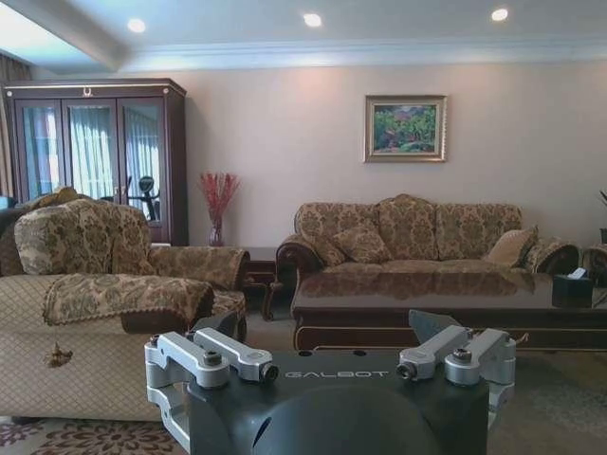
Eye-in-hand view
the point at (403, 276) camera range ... 8ft
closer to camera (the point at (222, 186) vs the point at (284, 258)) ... The point at (284, 258)
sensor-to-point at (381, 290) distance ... 7ft
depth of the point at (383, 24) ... 11ft
